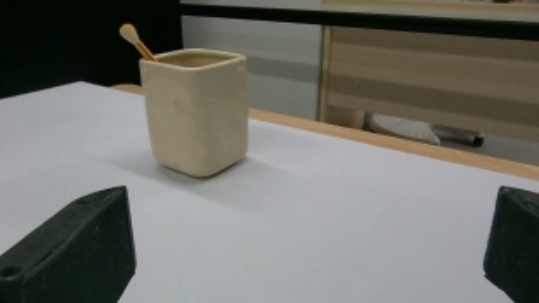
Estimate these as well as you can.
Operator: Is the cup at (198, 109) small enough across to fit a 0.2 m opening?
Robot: yes
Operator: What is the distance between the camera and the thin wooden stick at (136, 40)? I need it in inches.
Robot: 13.0 in
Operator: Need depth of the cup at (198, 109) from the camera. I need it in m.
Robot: 0.324 m
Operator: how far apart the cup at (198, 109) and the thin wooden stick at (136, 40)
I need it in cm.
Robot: 8.5 cm
